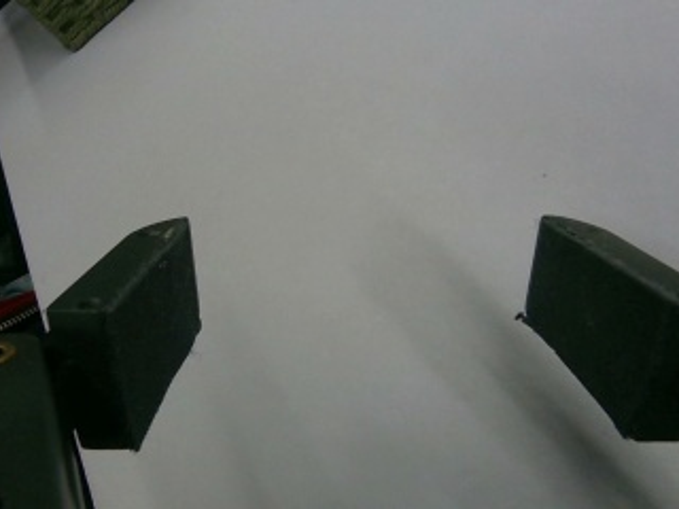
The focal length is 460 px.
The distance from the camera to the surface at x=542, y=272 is 3.8 inches.
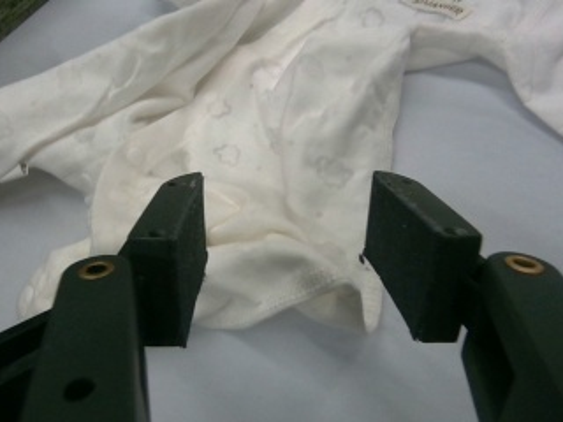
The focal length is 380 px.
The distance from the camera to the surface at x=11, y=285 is 8.3 inches.
